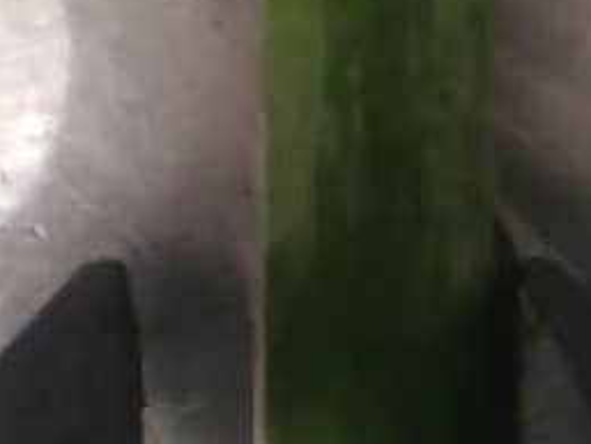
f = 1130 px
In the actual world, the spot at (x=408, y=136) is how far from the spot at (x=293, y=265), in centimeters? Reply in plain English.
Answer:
The actual distance between the spot at (x=408, y=136) and the spot at (x=293, y=265) is close to 1.5 cm.
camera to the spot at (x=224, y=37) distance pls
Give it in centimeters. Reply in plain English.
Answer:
Measured from the camera, the spot at (x=224, y=37) is 11.9 cm away.
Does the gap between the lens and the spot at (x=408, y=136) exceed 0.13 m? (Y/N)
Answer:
N.
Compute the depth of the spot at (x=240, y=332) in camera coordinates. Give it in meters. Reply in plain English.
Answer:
Measured from the camera, the spot at (x=240, y=332) is 0.124 m away.
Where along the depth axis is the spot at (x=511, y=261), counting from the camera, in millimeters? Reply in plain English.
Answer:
The spot at (x=511, y=261) appears at a camera distance of 117 mm.
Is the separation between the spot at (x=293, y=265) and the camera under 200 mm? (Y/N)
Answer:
Y.
